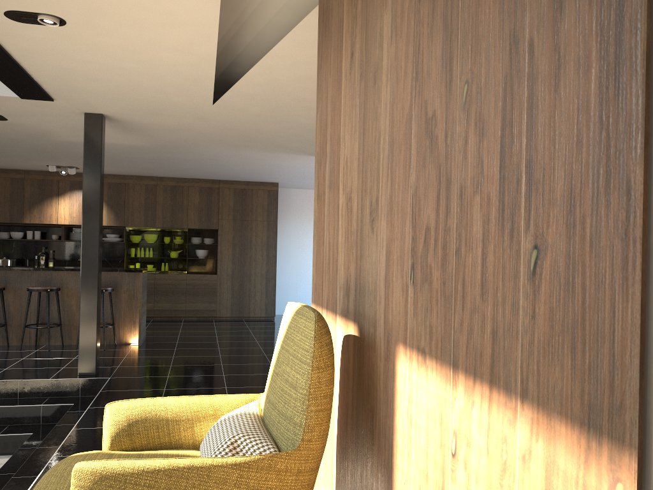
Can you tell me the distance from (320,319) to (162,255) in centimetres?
970

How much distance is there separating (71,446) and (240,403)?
6.27ft

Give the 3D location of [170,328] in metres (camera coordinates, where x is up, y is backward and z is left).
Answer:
(-1.27, -9.43, 2.60)

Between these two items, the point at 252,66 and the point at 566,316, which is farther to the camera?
the point at 252,66

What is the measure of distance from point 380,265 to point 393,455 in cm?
61

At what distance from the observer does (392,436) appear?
1.76m

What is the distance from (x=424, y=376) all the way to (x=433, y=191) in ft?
1.63

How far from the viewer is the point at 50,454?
4041 millimetres

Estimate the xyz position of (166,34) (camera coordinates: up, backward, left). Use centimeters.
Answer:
(141, -365, 103)

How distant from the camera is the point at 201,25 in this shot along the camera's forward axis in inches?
138

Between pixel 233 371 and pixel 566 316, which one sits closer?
pixel 566 316

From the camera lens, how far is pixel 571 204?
3.07ft

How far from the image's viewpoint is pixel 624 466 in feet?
2.64

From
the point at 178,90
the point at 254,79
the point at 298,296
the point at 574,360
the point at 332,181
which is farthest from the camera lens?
the point at 298,296

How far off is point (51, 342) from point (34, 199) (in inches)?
147

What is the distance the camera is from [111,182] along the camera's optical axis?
34.3 ft

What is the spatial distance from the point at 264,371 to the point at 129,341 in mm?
2603

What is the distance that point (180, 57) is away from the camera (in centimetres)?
409

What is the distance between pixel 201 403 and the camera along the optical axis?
2.38 metres

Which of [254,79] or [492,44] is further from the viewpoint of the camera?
[254,79]

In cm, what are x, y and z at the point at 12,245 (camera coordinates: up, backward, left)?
(13, -1083, 602)

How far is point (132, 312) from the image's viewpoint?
7803 mm

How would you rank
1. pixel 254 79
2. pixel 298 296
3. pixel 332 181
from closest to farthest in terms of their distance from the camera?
pixel 332 181 < pixel 254 79 < pixel 298 296
